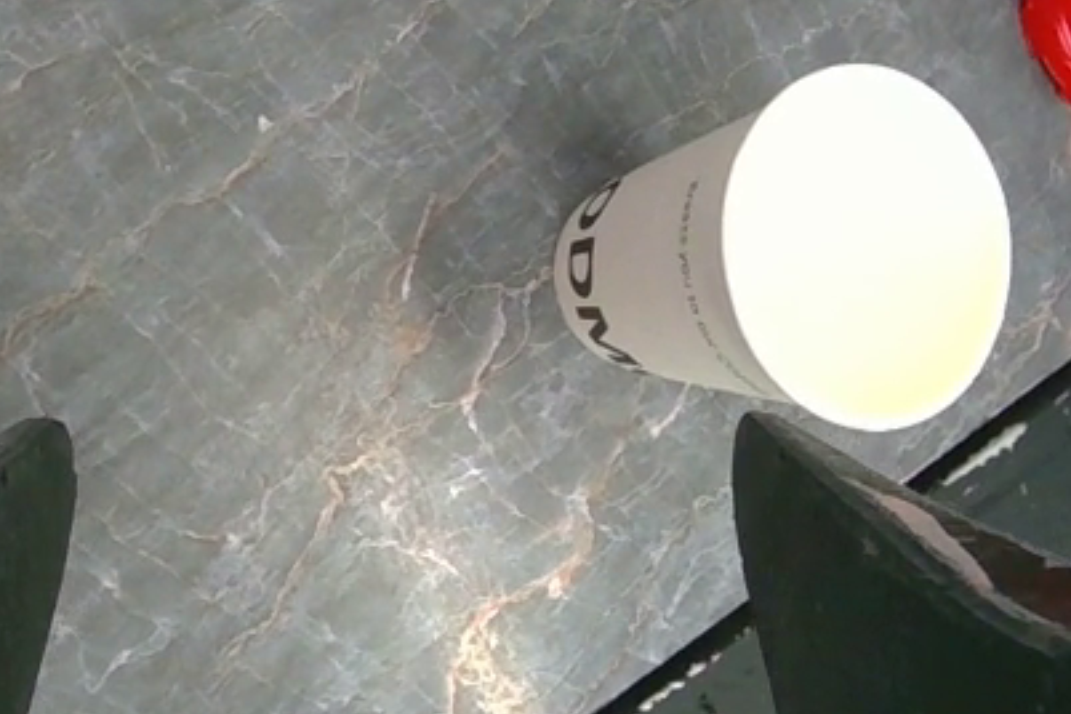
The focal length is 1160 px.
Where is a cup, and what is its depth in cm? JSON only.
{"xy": [781, 267], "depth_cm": 27.0}
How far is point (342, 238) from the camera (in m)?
0.346
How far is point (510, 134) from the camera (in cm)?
36.7
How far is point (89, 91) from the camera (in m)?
0.321
